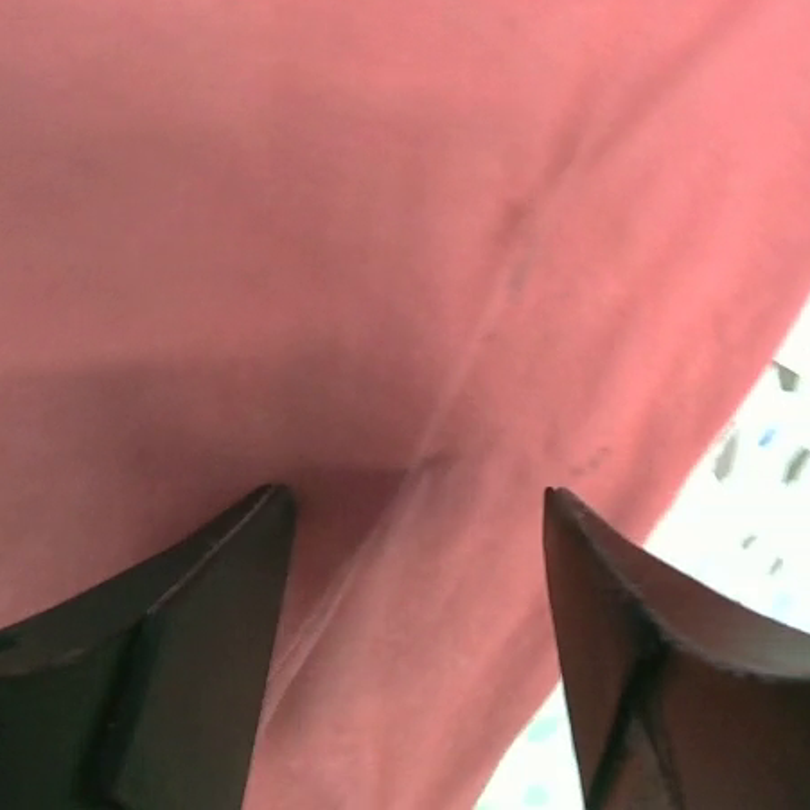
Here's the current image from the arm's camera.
1. By how much should the gripper move forward to bring its tips level with the cloth @ <379, 230>? Measure in millimeters. Digits only.
40
2. Tell me the sideways offset of the cloth @ <379, 230> relative to the end effector. Measure in millimeters. Digits only. Count right as positive.
-7
